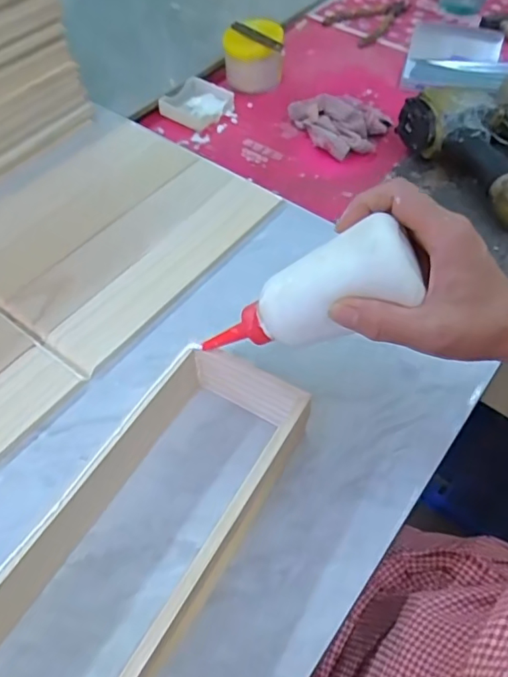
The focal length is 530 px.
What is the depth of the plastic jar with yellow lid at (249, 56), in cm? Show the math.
Opposite edges: (252, 18), (252, 94)
Physical size ≈ 10.2 cm
Size in the image = 94 - 18 = 76 px
Distance = focal length · physical size / size in the image = 530 · 10.2 / 76 = 71.1 cm
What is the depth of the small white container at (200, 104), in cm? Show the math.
Opposite edges: (158, 109), (233, 93)
Physical size ≈ 10.1 cm
Size in the image = √((233 - 158)² + (109 - 93)²) = 77 px
Distance = focal length · physical size / size in the image = 530 · 10.1 / 77 = 69.5 cm
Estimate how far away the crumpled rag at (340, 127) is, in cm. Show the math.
Opposite edges: (294, 101), (372, 152)
Physical size ≈ 11.2 cm
Size in the image = √((372 - 294)² + (152 - 101)²) = 93 px
Distance = focal length · physical size / size in the image = 530 · 11.2 / 93 = 63.8 cm
